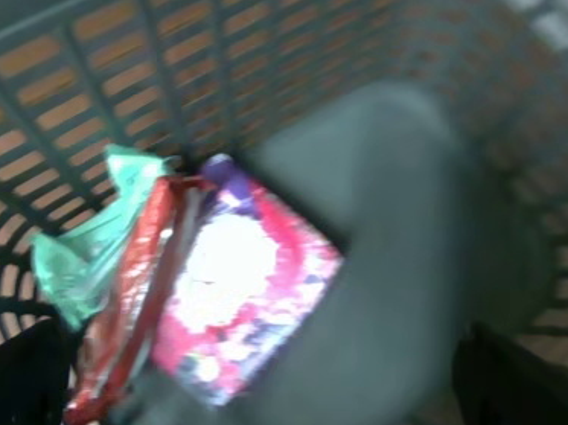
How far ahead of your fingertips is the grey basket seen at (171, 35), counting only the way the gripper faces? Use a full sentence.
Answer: The approach depth from the fingertips to the grey basket seen at (171, 35) is about 18.1 centimeters.
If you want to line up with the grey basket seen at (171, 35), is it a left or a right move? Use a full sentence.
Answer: Relative to the end effector, the grey basket seen at (171, 35) falls on the left.
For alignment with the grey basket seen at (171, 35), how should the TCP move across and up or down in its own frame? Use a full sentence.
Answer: The in-plane displacement from the gripper axis to the grey basket seen at (171, 35) amounts to 4.3 centimeters to the left and 2.6 centimeters up.
